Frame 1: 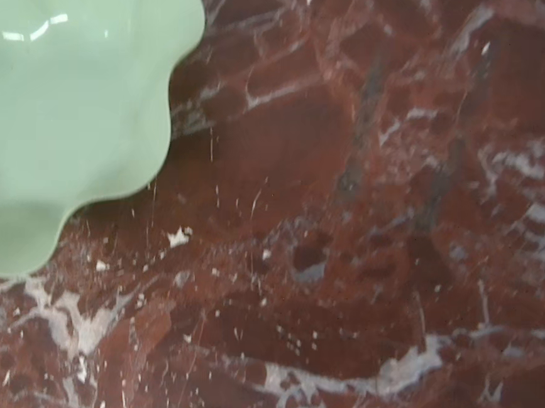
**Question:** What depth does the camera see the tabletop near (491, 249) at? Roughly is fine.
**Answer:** 242 millimetres

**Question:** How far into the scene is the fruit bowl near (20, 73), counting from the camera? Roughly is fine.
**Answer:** 277 millimetres

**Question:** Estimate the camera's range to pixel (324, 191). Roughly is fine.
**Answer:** 253 millimetres

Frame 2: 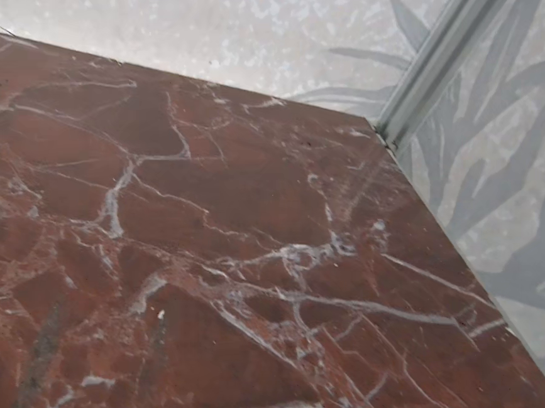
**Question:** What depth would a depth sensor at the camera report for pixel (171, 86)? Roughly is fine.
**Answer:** 400 millimetres

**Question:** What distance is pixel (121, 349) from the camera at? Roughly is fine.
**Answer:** 188 millimetres

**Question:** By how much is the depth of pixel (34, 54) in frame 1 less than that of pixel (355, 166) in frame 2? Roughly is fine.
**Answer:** 142 millimetres

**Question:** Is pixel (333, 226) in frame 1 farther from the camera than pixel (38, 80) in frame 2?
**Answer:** no

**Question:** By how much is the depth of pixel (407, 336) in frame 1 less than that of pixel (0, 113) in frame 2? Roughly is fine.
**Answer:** 43 millimetres

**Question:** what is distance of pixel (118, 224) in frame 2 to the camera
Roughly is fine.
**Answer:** 245 millimetres

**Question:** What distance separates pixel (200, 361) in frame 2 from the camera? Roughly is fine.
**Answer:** 203 millimetres

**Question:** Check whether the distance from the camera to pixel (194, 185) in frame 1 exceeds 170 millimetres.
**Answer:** yes

